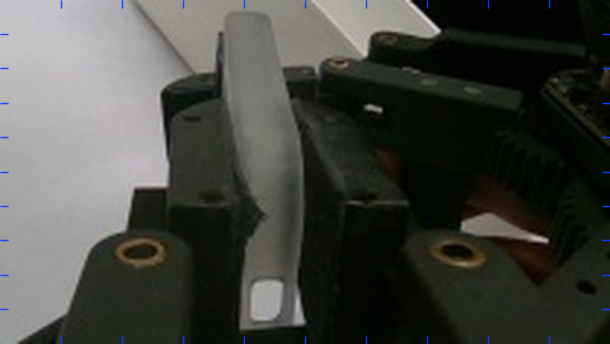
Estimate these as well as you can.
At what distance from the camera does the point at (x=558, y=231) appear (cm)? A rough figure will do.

about 13 centimeters

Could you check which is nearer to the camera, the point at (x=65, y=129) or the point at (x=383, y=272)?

the point at (x=383, y=272)

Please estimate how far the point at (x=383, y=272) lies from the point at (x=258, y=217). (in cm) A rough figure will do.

about 2 centimeters

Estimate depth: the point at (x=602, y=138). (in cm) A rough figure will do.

about 14 centimeters

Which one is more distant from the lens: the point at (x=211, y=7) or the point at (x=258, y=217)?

the point at (x=211, y=7)

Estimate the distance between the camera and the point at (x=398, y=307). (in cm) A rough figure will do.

about 8 centimeters

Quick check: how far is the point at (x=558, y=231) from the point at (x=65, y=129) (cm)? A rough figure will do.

about 24 centimeters

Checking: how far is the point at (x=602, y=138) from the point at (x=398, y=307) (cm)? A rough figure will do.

about 8 centimeters

